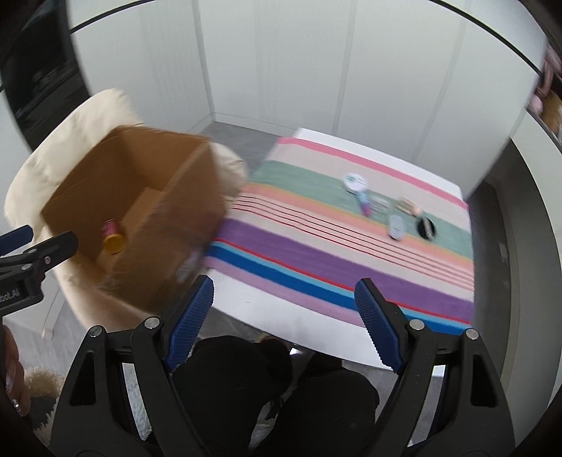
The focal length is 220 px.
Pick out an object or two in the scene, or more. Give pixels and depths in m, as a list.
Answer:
- striped cloth (351, 246): 0.405 m
- white table (298, 337): 0.315 m

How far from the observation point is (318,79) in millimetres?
912

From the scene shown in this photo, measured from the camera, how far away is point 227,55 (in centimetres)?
96.5

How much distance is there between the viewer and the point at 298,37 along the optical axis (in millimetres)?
755

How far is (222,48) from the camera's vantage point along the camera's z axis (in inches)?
36.73

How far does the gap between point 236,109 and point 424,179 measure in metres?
1.228

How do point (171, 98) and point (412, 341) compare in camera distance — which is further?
point (171, 98)

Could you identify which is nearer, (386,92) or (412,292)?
(412,292)

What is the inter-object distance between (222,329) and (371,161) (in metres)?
0.763

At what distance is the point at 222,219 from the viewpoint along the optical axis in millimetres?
436

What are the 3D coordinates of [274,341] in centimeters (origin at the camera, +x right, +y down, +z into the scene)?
(-2.8, 41.6, 67.8)

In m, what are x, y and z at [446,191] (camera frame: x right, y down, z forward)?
(0.478, -0.090, 0.495)

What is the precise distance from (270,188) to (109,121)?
0.514m

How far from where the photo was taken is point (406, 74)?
67.3 centimetres

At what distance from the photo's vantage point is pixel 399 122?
0.884 meters

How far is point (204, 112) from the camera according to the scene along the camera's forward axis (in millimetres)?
1325

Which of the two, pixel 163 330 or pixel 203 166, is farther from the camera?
pixel 203 166

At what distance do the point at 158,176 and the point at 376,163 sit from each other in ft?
1.856
